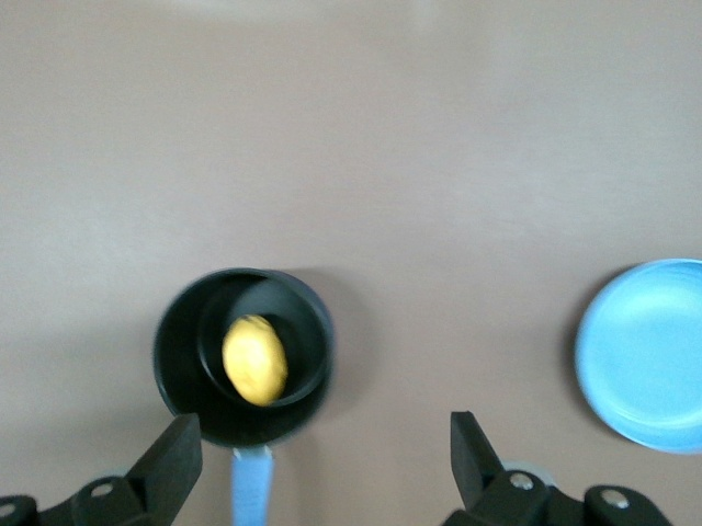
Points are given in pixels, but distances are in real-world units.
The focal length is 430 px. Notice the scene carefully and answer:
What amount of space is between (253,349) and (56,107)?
0.36 m

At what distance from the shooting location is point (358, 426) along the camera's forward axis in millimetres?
478

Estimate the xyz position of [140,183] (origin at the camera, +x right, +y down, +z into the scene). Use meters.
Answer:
(-0.242, -0.093, 0.480)

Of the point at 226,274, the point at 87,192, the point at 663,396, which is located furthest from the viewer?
the point at 87,192

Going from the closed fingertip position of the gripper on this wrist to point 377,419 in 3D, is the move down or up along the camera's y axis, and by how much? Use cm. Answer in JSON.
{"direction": "down", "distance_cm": 11.4}

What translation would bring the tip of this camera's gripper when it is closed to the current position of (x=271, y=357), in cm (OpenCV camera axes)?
(-7.3, 3.5, 26.9)

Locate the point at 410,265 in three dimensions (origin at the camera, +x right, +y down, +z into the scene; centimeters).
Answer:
(6.3, 0.1, 46.8)

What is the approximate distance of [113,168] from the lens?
481 mm

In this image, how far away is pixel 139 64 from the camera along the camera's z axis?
1.553ft

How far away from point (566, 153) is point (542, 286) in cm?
14.5

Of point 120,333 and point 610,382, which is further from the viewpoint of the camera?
point 120,333

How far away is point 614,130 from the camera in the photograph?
44.9 centimetres

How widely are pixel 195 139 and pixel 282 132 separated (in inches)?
3.89

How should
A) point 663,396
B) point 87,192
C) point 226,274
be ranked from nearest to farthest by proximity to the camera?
1. point 226,274
2. point 663,396
3. point 87,192

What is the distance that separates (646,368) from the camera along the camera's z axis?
45.0cm

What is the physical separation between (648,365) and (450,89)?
365 mm

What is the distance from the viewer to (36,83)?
48.1cm

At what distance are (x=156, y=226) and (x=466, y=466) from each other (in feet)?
1.48

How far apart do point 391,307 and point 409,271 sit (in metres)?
0.04

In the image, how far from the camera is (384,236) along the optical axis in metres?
0.47

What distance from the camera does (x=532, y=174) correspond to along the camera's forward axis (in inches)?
17.95

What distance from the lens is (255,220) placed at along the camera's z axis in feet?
1.56

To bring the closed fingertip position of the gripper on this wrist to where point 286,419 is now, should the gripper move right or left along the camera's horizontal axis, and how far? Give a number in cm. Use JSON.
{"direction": "left", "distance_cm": 5.7}

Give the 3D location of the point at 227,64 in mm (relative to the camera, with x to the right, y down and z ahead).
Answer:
(-140, -223, 468)

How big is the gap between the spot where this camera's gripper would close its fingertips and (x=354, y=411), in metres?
0.33

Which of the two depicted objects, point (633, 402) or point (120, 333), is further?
point (120, 333)
